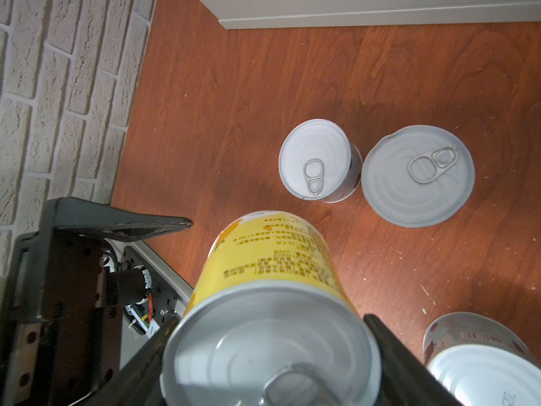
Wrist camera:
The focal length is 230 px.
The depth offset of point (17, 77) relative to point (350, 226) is 7 in.
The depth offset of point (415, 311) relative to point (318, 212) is -2 in.
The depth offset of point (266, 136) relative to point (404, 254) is 4 in.
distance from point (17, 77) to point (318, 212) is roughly 25 in
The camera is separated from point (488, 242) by 8 in.
